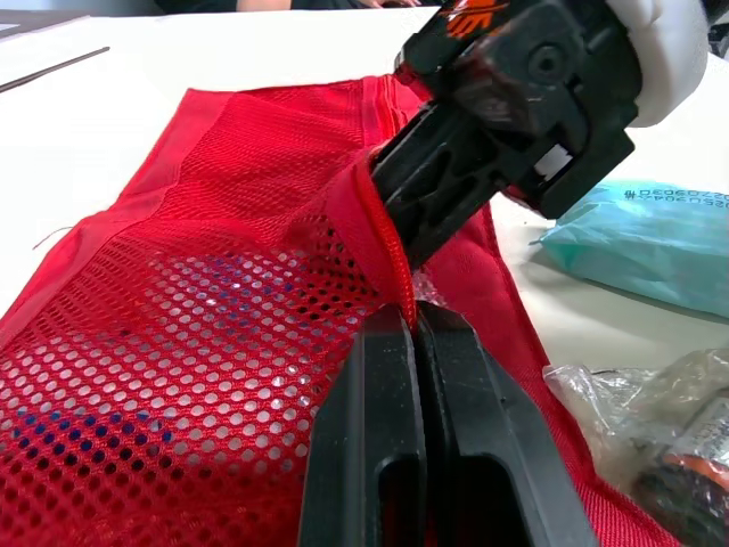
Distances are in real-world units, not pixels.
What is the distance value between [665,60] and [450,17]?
4.6 cm

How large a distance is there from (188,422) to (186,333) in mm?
29

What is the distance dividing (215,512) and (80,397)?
49 mm

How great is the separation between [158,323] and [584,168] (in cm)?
12.2

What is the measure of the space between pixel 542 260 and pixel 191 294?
154 mm

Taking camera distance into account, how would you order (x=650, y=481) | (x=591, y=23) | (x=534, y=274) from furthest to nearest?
1. (x=534, y=274)
2. (x=650, y=481)
3. (x=591, y=23)

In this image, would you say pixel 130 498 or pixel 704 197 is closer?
pixel 130 498

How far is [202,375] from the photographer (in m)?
0.109

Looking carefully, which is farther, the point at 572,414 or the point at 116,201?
the point at 116,201

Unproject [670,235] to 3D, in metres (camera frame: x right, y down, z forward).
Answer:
(0.129, -0.019, 0.189)

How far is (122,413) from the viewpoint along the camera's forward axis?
0.103 metres

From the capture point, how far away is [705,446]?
0.433 feet

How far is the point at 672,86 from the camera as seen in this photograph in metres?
0.096

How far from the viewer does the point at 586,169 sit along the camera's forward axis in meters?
0.112

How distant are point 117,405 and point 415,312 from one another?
0.075 m

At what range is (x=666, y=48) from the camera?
91 mm

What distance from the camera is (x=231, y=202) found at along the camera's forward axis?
0.631 ft

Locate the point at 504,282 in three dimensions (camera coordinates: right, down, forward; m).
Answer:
(0.058, 0.002, 0.194)

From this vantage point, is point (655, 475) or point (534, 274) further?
point (534, 274)

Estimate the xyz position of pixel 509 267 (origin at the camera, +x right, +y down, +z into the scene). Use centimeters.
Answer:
(6.4, -0.5, 20.5)

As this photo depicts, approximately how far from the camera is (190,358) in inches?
4.47

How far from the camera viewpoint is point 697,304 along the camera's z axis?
0.176m

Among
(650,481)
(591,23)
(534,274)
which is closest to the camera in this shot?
(591,23)
